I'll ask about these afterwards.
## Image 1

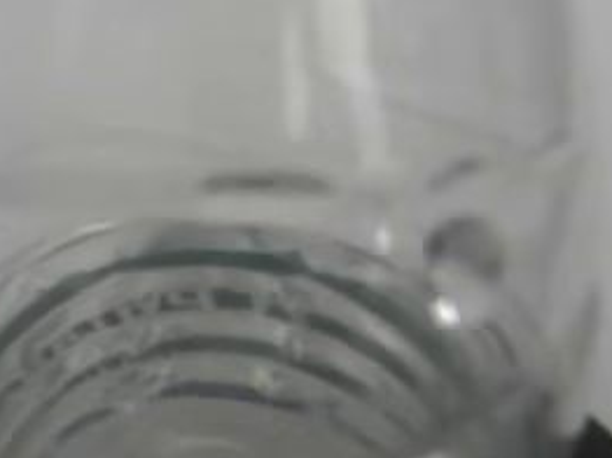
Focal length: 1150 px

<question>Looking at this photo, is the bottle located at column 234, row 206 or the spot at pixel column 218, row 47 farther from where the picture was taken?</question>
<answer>the spot at pixel column 218, row 47</answer>
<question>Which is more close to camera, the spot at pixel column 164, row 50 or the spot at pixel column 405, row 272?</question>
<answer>the spot at pixel column 405, row 272</answer>
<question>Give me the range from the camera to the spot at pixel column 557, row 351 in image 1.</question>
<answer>22.6 centimetres</answer>
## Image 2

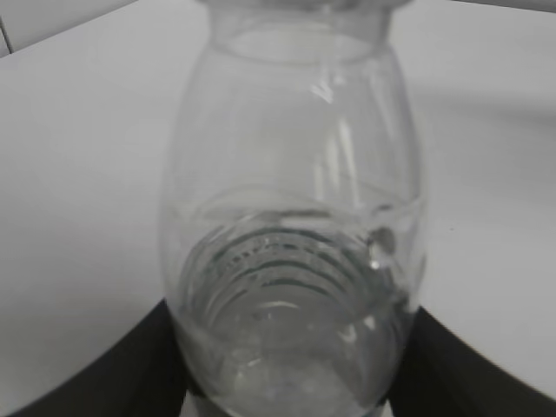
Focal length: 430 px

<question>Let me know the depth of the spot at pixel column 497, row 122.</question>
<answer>32.9 centimetres</answer>
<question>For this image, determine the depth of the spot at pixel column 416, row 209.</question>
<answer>25.6 centimetres</answer>
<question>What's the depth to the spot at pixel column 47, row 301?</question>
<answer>19.8 centimetres</answer>
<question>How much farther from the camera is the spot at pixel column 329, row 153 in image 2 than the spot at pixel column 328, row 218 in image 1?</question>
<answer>5.3 centimetres</answer>
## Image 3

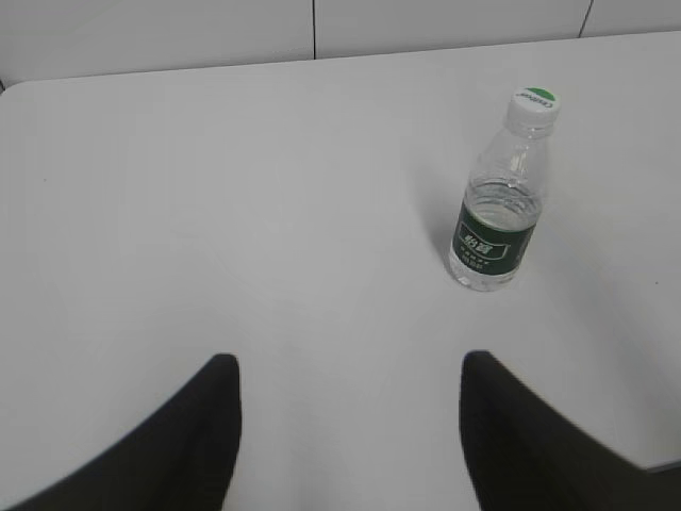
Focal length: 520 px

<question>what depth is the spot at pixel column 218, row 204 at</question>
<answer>53.0 centimetres</answer>
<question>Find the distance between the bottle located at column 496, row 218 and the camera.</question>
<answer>38.3 centimetres</answer>
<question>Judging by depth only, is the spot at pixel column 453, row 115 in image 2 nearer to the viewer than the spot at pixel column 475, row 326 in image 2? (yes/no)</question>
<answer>no</answer>
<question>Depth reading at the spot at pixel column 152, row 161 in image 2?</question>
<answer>28.2 centimetres</answer>
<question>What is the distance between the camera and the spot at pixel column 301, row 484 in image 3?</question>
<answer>34.4 centimetres</answer>
